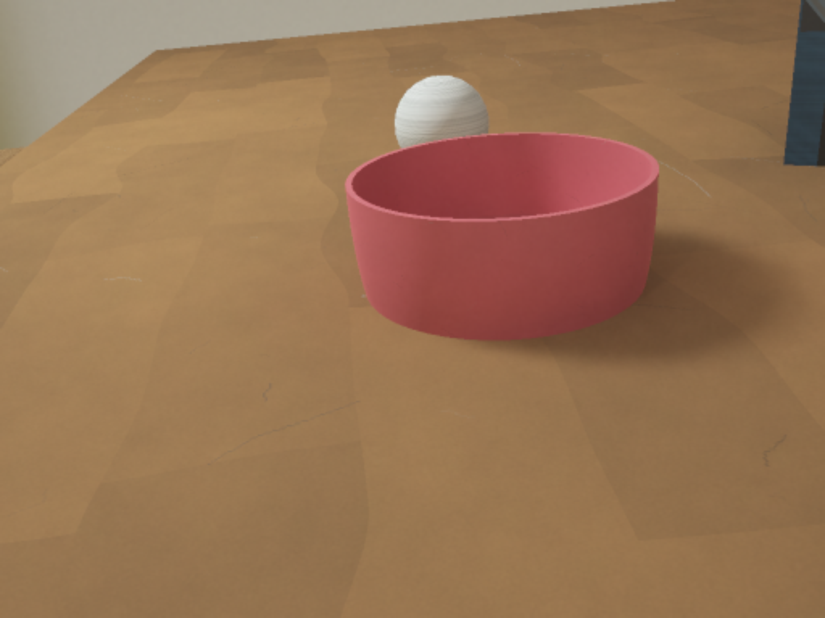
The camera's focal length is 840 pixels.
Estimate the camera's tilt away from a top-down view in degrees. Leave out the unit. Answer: 65
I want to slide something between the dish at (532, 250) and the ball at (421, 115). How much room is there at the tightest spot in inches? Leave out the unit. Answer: 2.5
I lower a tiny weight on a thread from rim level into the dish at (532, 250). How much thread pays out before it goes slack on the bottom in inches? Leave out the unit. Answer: 1.2
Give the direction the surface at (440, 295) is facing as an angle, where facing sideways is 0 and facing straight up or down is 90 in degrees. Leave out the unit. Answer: 5
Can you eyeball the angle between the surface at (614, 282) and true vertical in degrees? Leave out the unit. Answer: 6
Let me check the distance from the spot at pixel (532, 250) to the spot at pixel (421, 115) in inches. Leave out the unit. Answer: 6.4
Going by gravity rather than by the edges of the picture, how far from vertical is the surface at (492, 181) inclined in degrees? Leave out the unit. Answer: 3
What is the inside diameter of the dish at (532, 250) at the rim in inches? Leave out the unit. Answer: 3.6
